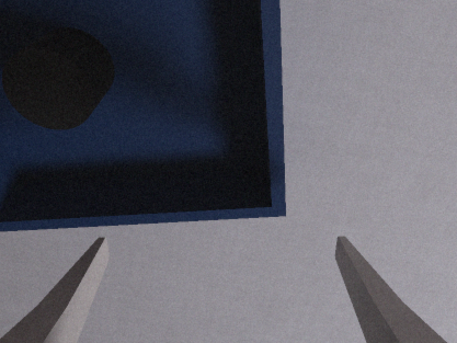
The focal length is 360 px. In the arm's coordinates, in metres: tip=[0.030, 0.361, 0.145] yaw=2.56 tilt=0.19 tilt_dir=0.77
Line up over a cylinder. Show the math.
Cylinder: pixel (58, 78)
Where the gripper would land: (228, 151)
Gap right in the image ≈ -0.076 m
Gap up in the image ≈ 0.060 m
Image right, in the arm's axes = (cos(yaw), sin(yaw)) = (cos(2.56), sin(2.56)) = (-0.836, 0.549)
Image up, in the arm's axes = (-sin(yaw), cos(yaw)) = (-0.549, -0.836)
Move = gap right × image right + gap up × image up = -0.076 × (-0.836, 0.549) + 0.060 × (-0.549, -0.836) = (0.031, -0.092) m
Goal = tip + move = (0.030, 0.361) + (0.031, -0.092) = (0.061, 0.269) m
Length of the move = √(0.031² + (-0.092)²) = 0.097 m
Lined up to begin with (within 0.02 m)? 0.097 ≥ 0.02, so no
